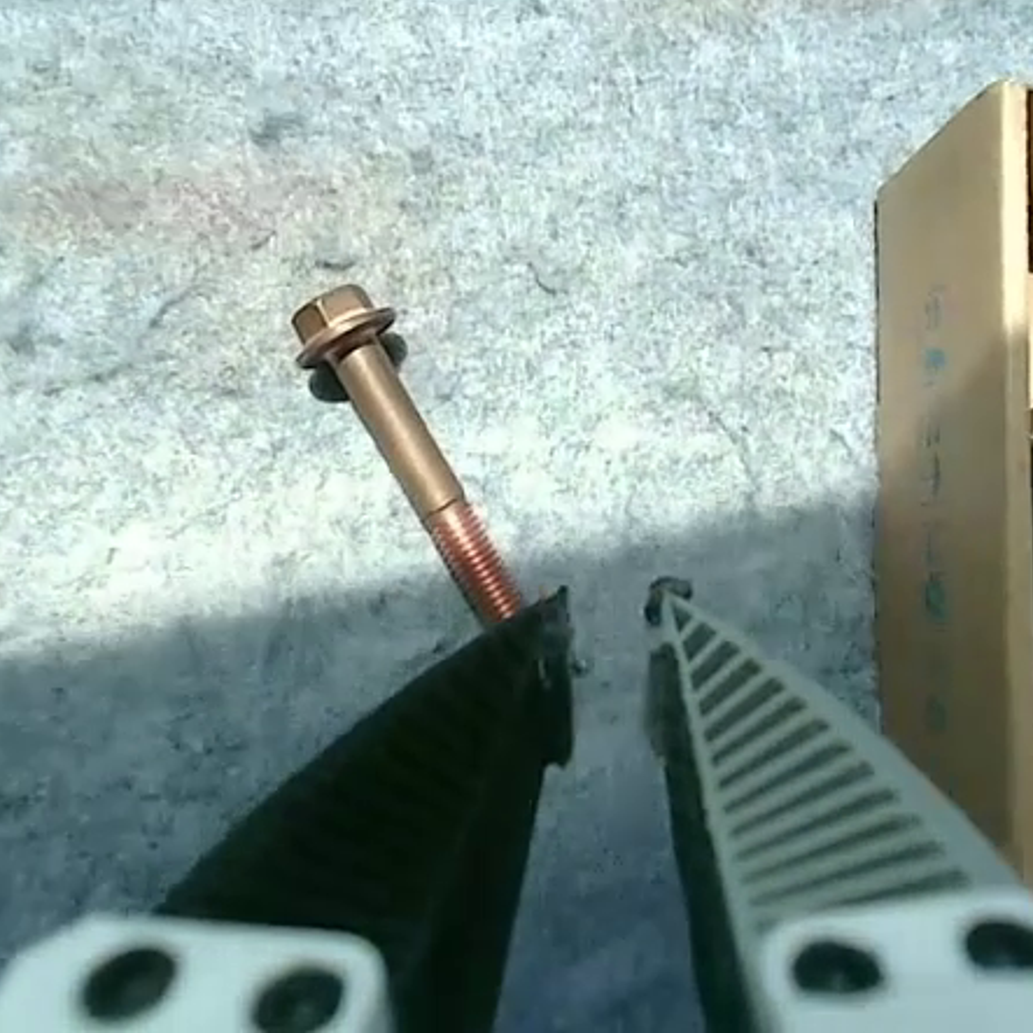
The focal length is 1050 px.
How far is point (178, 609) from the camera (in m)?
0.193
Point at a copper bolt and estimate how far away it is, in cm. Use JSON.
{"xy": [399, 446], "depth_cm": 19.7}
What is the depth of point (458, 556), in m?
0.198
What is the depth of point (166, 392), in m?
0.200
